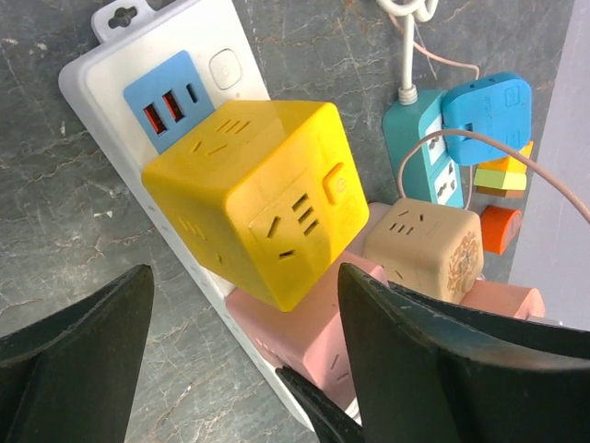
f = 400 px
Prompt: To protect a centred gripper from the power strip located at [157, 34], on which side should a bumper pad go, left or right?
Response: Left.

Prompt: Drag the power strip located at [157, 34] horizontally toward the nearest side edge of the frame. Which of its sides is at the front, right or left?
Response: Left.

